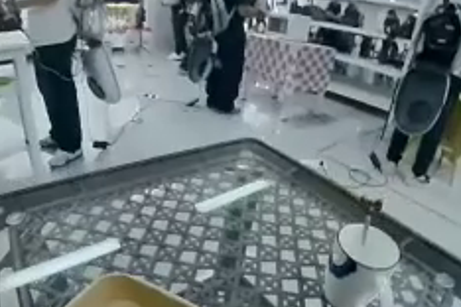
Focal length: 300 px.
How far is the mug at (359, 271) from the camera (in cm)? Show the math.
Real size ≈ 6.7 cm
Edges: (329, 266), (389, 277)
Size in the image = √((389 - 329)² + (277 - 266)²) = 61 px
Distance from the camera = focal length · real size / size in the image = 300 · 6.7 / 61 = 33.0 cm
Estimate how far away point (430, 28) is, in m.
1.598
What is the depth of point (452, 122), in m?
2.178
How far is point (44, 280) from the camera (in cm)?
32.3
